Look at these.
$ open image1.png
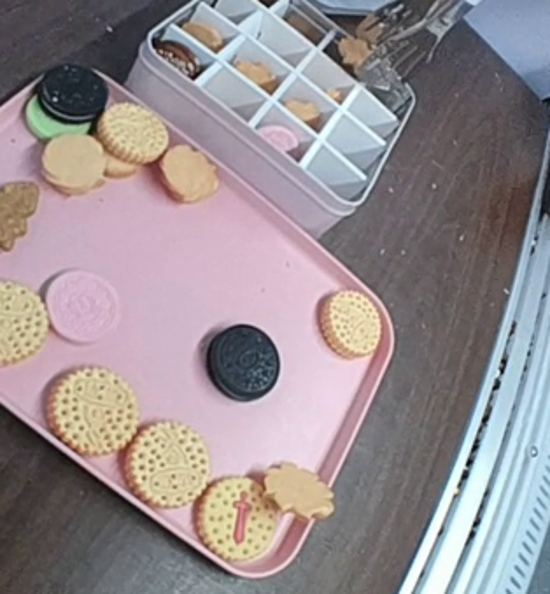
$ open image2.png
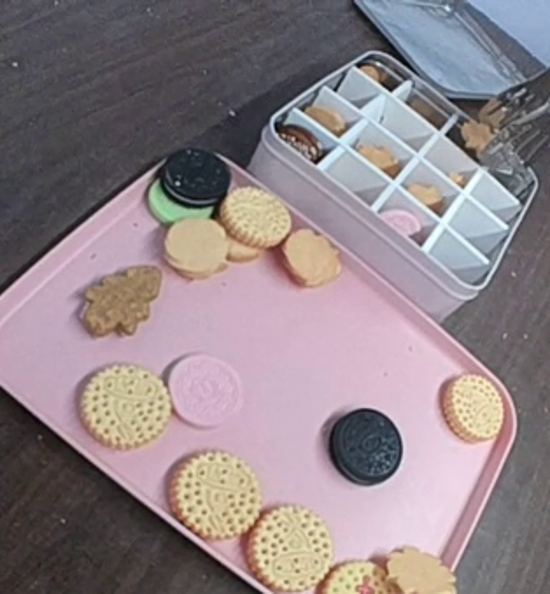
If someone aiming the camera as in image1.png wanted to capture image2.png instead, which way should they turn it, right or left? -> left
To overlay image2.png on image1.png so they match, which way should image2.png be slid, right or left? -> left
